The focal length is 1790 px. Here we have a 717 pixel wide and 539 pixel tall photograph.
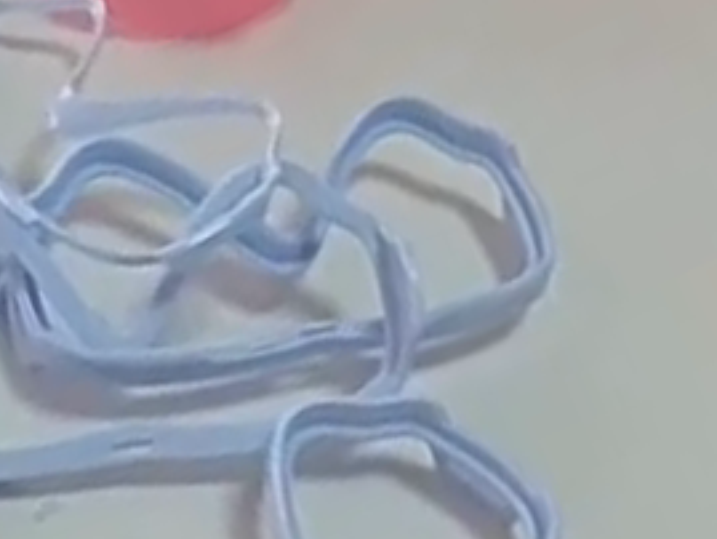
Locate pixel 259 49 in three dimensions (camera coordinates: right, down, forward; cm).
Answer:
(-3.2, -7.1, 57.4)

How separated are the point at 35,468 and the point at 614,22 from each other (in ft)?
0.840

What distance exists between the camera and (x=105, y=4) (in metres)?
0.544

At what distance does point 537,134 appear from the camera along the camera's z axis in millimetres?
552

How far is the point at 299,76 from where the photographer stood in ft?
1.848

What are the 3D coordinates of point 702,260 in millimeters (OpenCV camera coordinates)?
(103, -3, 545)

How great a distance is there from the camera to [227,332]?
0.503 metres

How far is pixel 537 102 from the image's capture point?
560 mm

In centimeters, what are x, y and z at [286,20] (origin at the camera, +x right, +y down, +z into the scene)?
(-2.4, -8.2, 58.3)

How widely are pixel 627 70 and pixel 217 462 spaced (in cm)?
20.7

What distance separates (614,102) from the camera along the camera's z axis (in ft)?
1.861

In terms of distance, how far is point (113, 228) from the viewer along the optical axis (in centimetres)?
51.7

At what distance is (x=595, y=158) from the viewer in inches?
21.76

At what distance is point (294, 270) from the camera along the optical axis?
49.0 cm

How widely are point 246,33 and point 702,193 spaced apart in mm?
154
